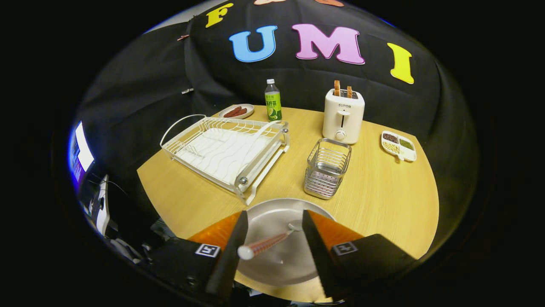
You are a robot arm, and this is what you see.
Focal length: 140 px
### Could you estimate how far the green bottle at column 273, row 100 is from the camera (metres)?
Roughly 0.471 metres.

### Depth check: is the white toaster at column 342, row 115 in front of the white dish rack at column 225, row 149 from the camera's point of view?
Yes.

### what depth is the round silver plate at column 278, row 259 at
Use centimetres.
Roughly 17.2 centimetres.

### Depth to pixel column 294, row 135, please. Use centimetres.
Roughly 46.7 centimetres.

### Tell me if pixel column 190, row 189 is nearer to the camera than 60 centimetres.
Yes.

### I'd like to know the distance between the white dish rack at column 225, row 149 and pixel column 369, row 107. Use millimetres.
Roughly 702 millimetres.

